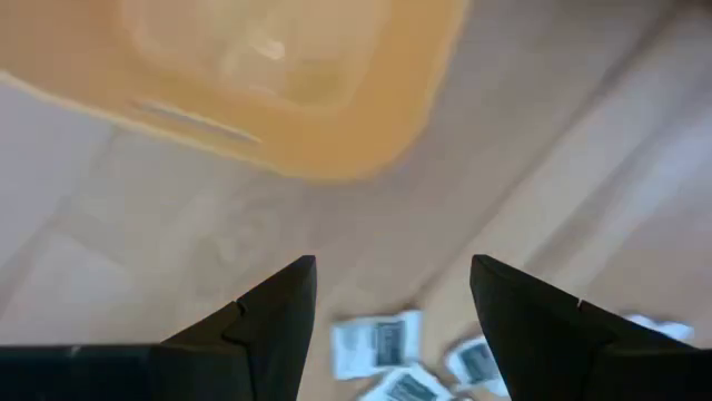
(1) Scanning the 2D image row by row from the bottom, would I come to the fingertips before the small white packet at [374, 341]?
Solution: No.
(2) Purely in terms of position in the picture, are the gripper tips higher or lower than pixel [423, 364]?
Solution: In the picture, the gripper tips appear higher than pixel [423, 364].
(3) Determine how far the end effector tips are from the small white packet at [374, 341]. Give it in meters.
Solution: Estimated at 0.138 meters.
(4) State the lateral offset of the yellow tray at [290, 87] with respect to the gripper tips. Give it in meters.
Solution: Roughly 0.044 meters left.
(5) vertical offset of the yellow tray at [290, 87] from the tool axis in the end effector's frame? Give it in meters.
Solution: The gripper should go 0.049 meters up.
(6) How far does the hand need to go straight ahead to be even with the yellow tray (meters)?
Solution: 0.091 meters along the approach axis.
